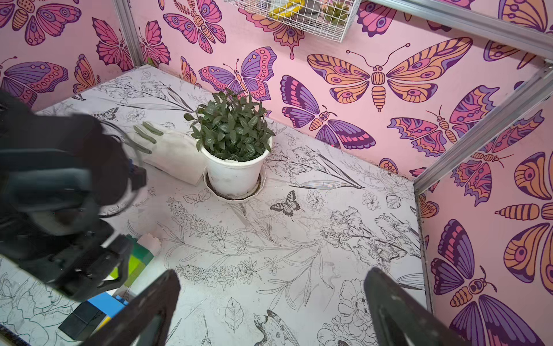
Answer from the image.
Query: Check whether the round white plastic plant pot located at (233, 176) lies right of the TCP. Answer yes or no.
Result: no
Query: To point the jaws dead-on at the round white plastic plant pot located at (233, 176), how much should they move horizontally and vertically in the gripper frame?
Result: left: 87 mm, then down: 115 mm
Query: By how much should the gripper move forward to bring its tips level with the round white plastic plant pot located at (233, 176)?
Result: ~314 mm
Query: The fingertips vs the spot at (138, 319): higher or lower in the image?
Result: higher
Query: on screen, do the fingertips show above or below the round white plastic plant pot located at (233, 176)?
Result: below
